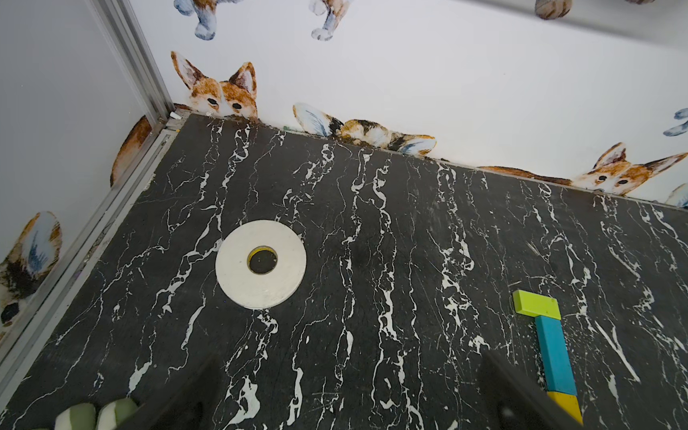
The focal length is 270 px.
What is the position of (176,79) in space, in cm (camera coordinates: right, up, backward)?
(-30.9, 23.5, -50.4)

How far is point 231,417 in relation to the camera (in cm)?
29.2

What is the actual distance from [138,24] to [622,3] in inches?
27.34

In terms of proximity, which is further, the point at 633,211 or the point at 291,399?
the point at 633,211

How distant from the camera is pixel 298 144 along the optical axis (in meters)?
0.51

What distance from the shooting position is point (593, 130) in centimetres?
47.0

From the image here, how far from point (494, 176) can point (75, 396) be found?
0.68m

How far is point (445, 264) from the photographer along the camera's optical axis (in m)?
0.42

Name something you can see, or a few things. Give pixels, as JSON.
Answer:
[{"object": "white tape ring", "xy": [261, 264]}]

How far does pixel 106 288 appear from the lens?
344 mm

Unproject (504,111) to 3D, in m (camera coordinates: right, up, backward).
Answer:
(0.285, 0.172, -0.467)

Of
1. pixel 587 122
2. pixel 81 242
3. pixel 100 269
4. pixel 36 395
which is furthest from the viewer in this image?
pixel 587 122

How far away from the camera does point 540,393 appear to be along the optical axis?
0.07 metres

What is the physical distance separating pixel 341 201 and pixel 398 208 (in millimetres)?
100

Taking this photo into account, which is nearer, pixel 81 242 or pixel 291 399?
pixel 291 399

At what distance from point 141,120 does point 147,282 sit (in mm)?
322

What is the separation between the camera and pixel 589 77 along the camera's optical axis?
40.6 cm

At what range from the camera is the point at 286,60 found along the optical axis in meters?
0.45
